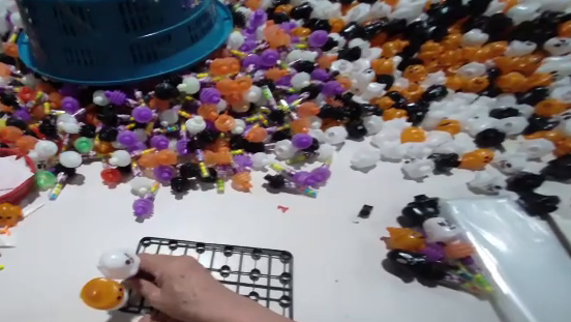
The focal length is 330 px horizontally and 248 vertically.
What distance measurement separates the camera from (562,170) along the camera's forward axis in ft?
2.20

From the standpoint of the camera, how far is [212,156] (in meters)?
0.51

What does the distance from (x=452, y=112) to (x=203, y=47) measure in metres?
0.48

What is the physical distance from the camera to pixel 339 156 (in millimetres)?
632

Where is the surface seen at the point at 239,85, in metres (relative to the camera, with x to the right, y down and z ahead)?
(-0.079, -0.154, 0.557)

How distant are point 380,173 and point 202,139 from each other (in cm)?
30.0

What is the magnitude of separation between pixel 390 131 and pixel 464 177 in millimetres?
151

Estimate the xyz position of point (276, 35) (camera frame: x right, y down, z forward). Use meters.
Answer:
(-0.029, -0.274, 0.635)

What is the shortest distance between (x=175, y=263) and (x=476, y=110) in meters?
0.69

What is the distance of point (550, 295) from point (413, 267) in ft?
0.50

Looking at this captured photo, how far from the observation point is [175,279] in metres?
0.28

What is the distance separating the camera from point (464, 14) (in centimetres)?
84.9

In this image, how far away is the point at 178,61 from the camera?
54.5 centimetres

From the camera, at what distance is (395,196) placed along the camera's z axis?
56.6 cm

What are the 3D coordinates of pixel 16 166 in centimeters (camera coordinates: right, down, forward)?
(-38.8, 0.2, 39.9)

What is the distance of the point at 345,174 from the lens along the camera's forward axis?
59.2 cm

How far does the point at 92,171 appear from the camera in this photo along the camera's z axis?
478mm
